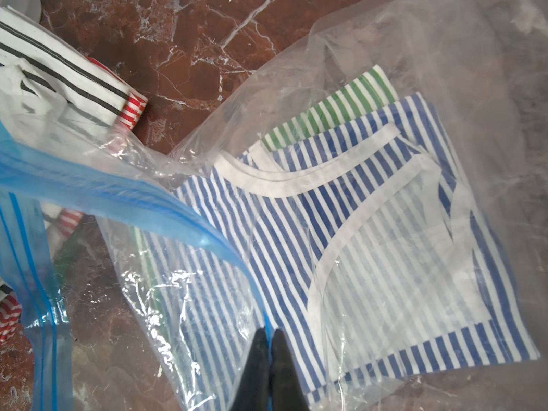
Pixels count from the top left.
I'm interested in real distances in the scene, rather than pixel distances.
Work out how far point column 134, row 314 is from point column 332, row 146.
Answer: 25.8cm or so.
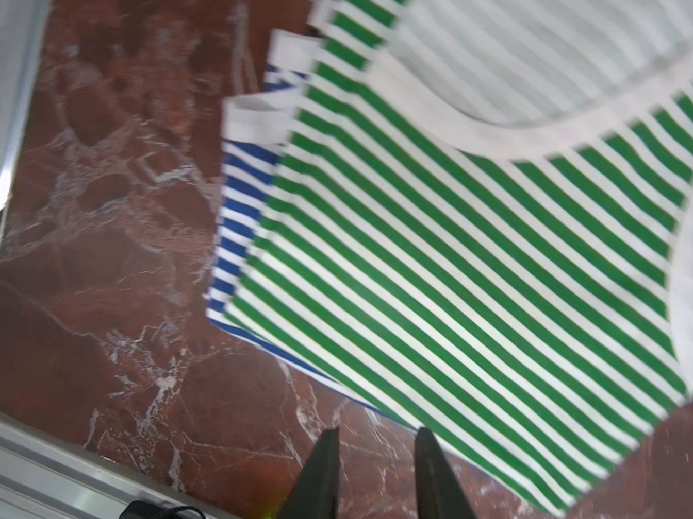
Work out how far point column 646, row 395 is from point column 232, row 363.
Answer: 25.9cm or so.
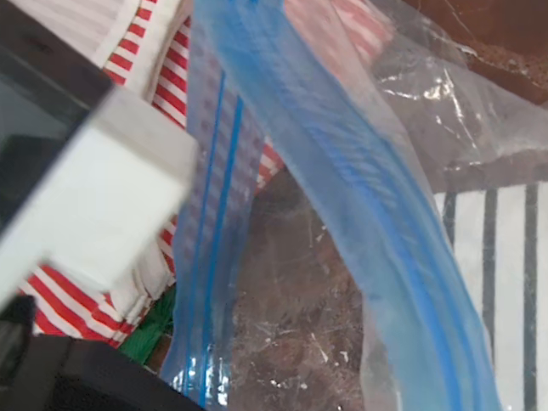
Work out how far point column 530, row 25 is from point column 335, row 391.
Answer: 20.3cm or so.
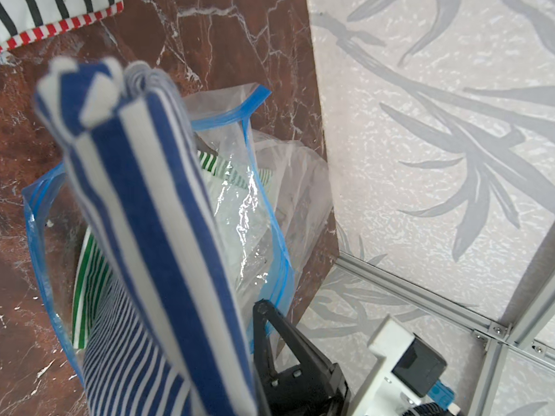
Work out how far point column 372, row 177 is from point column 359, row 195.
Answer: 7.0cm or so.
